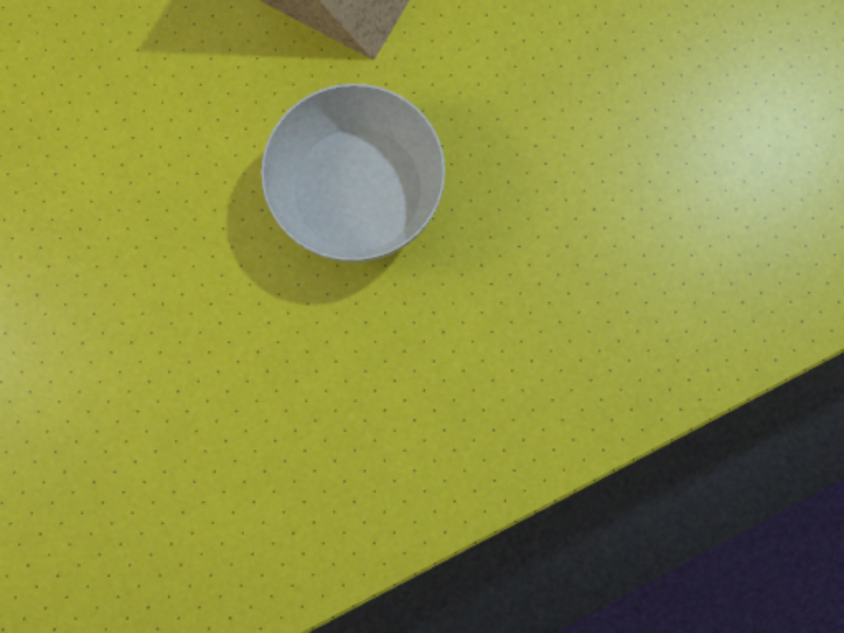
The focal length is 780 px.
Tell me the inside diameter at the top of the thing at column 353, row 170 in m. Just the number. 0.096
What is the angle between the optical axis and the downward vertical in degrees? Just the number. 9
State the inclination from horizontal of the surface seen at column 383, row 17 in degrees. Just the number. 51
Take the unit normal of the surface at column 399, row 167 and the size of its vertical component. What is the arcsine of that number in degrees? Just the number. 90
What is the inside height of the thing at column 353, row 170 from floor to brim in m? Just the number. 0.032
